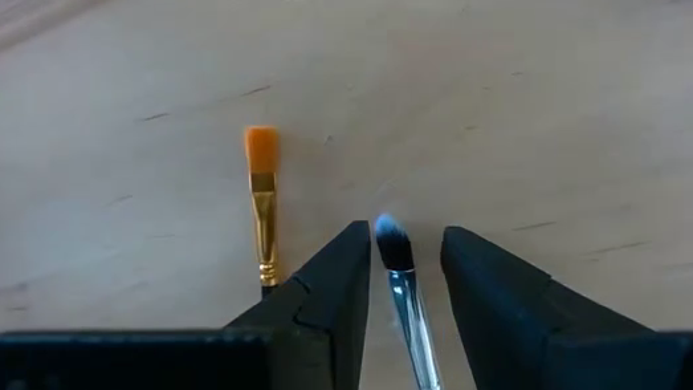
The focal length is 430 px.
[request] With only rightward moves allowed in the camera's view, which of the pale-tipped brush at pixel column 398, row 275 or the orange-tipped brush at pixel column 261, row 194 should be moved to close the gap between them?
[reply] the orange-tipped brush
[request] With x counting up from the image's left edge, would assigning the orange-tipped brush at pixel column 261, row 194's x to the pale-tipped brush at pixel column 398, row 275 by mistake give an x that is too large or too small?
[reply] too small
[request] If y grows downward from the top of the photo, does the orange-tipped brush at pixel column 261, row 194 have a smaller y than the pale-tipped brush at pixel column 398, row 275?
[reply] yes
